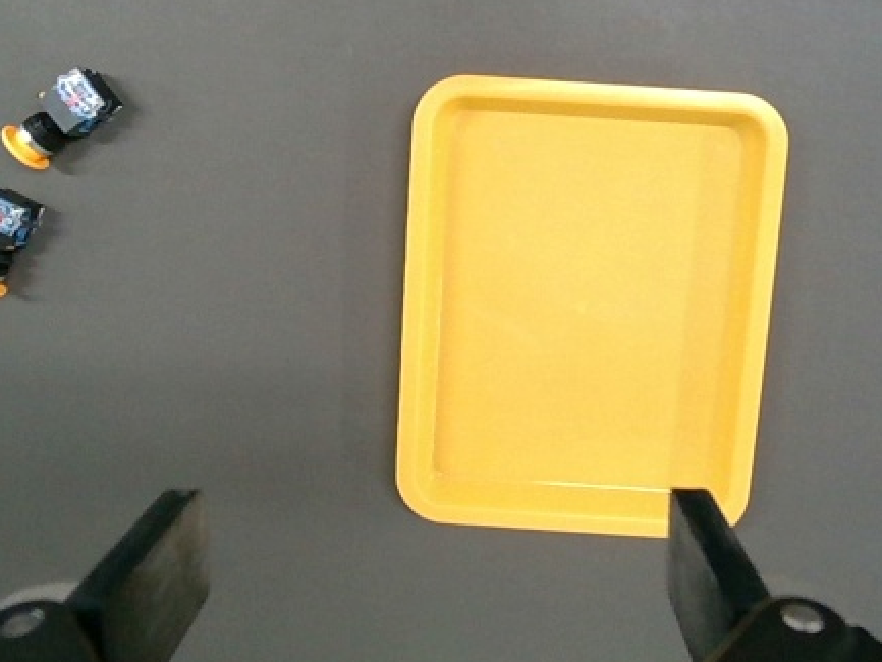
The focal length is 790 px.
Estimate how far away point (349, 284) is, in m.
0.601
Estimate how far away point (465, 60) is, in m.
0.576
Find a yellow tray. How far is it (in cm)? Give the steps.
Pixel: (597, 221)
Endpoints: (572, 531), (603, 86)
Size in pixels = √((603 - 572)² + (531 - 86)²) = 446 px
Real size ≈ 33.2 cm
Depth = focal length × real size / size in pixels = 790 × 33.2 / 446 = 58.8 cm
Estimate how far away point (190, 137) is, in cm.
59.1
